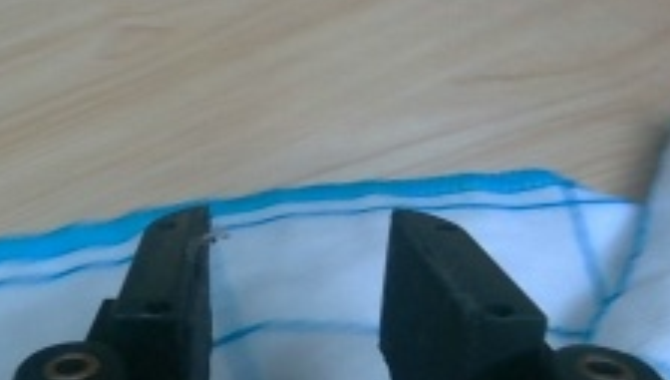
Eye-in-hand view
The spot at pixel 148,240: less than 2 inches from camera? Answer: no
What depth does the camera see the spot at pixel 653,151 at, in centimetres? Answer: 19.8 centimetres
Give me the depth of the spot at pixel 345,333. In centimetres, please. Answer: 15.4 centimetres
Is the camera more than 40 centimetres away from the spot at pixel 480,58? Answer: no
